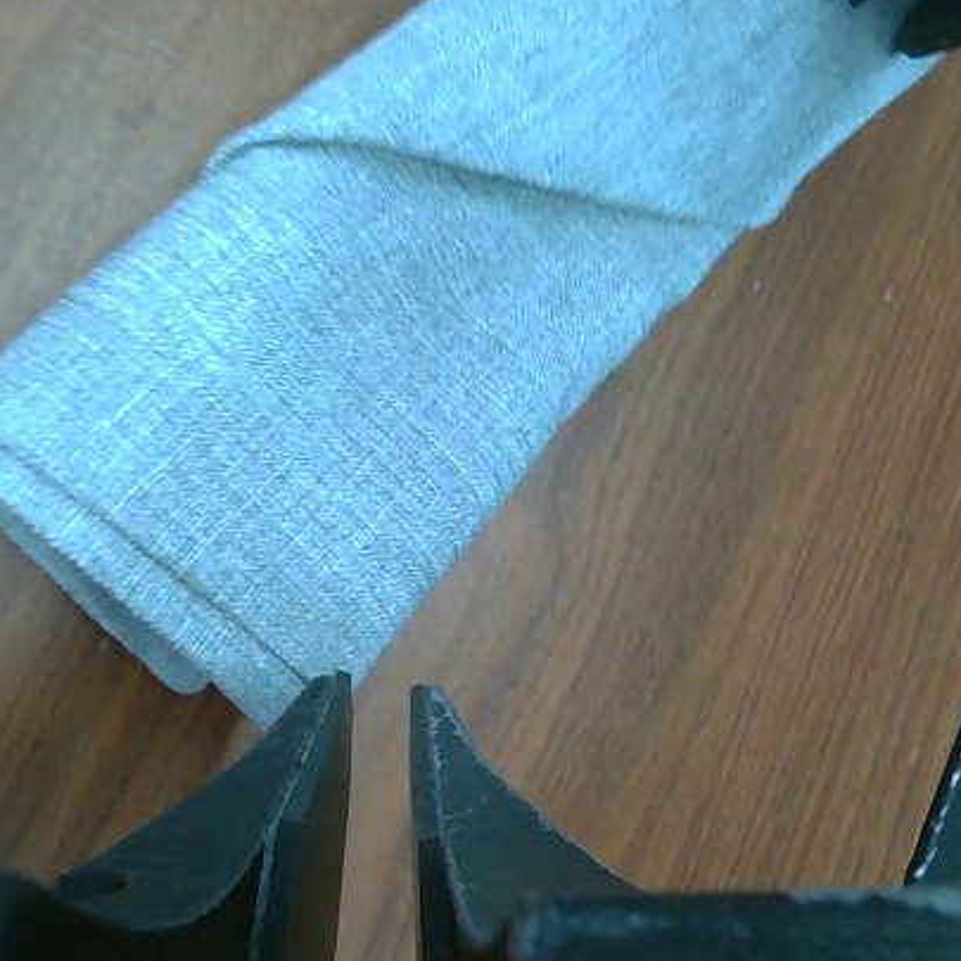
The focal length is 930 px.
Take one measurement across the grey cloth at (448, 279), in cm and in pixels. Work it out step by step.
Physical size ≈ 8.9 cm
Endpoints: (277, 115), (578, 404)
Apparent size = √((578 - 277)² + (404 - 115)²) = 417 px
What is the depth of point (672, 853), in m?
0.24
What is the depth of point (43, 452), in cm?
16.6
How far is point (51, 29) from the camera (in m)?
0.18
